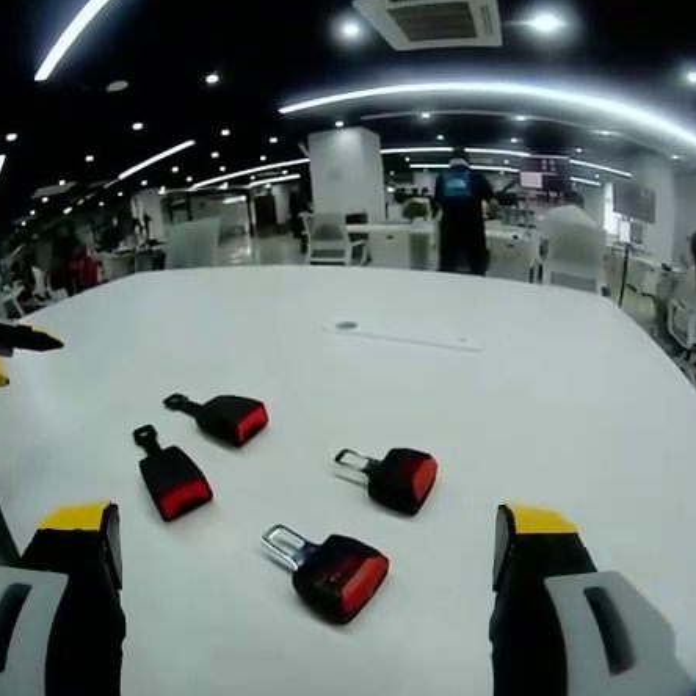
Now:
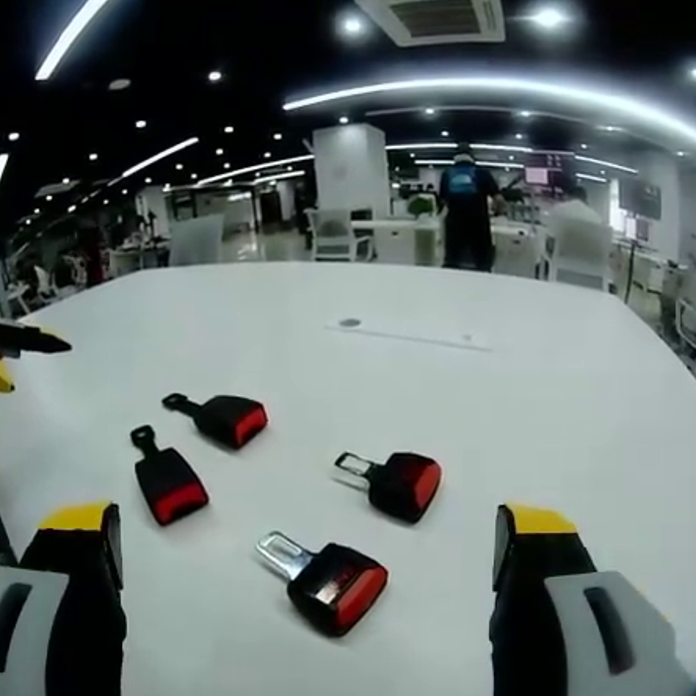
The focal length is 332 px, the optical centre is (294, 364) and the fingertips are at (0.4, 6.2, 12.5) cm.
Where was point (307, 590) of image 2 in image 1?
[311, 579]
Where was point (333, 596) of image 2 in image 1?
[336, 584]
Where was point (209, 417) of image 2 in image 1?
[210, 416]
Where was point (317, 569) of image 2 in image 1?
[320, 560]
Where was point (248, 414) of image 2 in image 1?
[249, 413]
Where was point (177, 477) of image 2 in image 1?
[181, 474]
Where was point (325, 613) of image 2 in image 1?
[329, 601]
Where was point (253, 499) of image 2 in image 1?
[255, 494]
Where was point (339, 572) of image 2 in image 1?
[342, 562]
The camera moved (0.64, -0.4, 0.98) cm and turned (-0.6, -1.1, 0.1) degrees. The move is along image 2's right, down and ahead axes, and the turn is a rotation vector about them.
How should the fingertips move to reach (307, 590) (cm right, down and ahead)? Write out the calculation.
Match in image 1: (311, 579)
Lens distortion: too large to triangulate
Depth ≈ 16.0 cm
Right of the camera ≈ 0.7 cm
Down from the camera ≈ 13.2 cm
From the fingertips = (right, down, depth) - fingertips = (0.7, 13.2, 16.0) - (0.4, 6.2, 12.5) = (0.3, 7.0, 3.5) cm
Between the fingers? no
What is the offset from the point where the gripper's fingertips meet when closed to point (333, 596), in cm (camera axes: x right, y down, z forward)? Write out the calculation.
Match in image 1: (336, 584)
Lens distortion: too large to triangulate
Depth ≈ 15.3 cm
Right of the camera ≈ 2.2 cm
Down from the camera ≈ 13.1 cm
From the fingertips = (right, down, depth) - fingertips = (2.2, 13.1, 15.3) - (0.4, 6.2, 12.5) = (1.8, 6.9, 2.8) cm
Between the fingers? no
